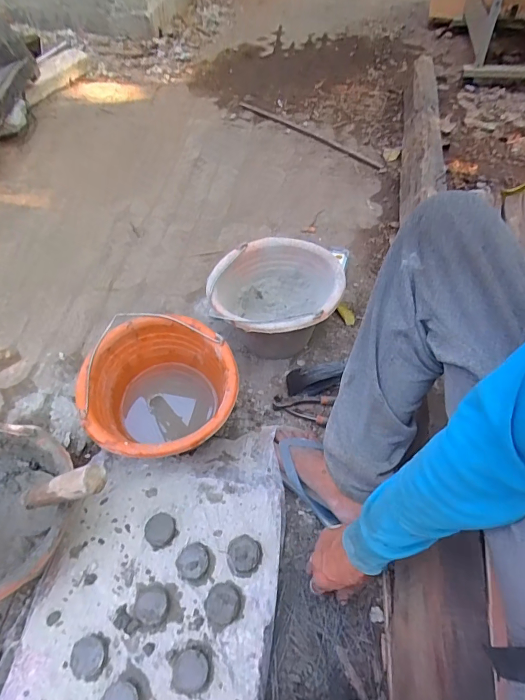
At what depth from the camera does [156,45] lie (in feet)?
6.658

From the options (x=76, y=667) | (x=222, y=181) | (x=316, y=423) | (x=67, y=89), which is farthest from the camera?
(x=67, y=89)

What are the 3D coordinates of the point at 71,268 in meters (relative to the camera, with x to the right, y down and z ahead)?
(-0.477, -0.203, 1.048)

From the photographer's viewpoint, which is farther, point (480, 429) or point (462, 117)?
point (462, 117)

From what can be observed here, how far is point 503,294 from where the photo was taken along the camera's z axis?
0.416m

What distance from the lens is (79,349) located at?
91.2cm

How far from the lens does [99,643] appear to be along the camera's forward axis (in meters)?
0.527

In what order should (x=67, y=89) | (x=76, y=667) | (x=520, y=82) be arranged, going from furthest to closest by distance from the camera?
1. (x=67, y=89)
2. (x=520, y=82)
3. (x=76, y=667)

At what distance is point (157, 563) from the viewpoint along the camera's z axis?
1.966ft

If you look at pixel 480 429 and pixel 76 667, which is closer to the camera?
pixel 480 429

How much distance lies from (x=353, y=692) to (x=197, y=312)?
731 mm

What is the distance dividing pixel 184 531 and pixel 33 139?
1.468 metres

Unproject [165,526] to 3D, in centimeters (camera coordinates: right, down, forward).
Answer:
(-14.4, 26.1, 62.1)

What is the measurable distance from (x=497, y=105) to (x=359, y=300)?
1.028 meters

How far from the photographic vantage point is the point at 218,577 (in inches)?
23.24

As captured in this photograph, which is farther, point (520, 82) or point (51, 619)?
point (520, 82)

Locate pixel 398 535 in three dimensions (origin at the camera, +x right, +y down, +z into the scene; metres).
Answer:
(0.152, 0.209, 0.471)

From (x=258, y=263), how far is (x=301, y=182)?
524mm

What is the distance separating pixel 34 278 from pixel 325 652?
988mm

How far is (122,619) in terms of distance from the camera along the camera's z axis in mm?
557

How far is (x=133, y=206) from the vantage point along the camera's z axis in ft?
3.937

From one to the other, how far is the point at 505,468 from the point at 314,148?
129.3 centimetres

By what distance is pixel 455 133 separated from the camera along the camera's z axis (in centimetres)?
136.8
